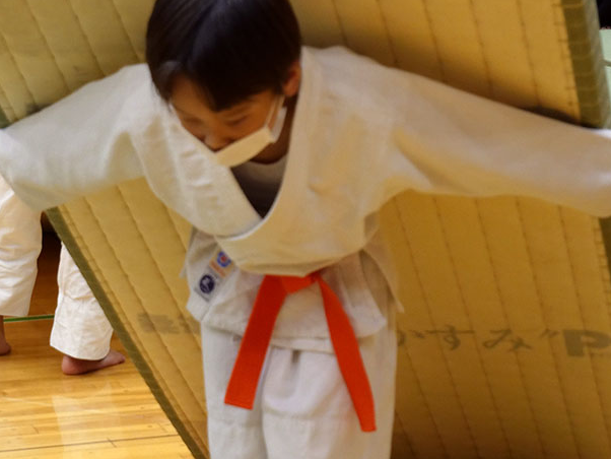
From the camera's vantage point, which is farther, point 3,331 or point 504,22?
point 3,331

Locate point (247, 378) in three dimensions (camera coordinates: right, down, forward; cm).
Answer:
(-6, 15, 136)

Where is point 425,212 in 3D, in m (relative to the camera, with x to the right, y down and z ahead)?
(0.14, -0.02, 1.51)

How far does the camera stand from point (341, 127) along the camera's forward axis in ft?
4.13

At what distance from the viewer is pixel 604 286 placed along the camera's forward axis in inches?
59.8

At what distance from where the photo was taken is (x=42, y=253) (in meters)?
3.41

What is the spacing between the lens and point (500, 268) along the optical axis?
155 cm

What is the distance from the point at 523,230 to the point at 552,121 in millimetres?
238

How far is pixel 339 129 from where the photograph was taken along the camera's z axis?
1258 mm

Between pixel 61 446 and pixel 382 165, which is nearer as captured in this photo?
pixel 382 165

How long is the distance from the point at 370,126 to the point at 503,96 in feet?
0.50

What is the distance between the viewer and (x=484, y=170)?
49.6 inches

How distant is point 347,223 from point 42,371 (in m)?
1.38

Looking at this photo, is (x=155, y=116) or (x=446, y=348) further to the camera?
(x=446, y=348)

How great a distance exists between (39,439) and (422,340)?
0.80 meters

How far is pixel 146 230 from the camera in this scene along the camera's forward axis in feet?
5.33

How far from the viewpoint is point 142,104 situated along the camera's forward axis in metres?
1.30

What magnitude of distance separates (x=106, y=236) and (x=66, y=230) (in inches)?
2.1

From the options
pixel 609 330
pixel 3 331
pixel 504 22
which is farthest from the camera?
pixel 3 331

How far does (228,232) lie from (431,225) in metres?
0.30

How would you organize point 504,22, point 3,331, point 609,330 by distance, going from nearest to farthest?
1. point 504,22
2. point 609,330
3. point 3,331

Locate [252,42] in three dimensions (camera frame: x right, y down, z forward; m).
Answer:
(-0.05, -0.16, 1.16)

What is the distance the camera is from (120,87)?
1.36m
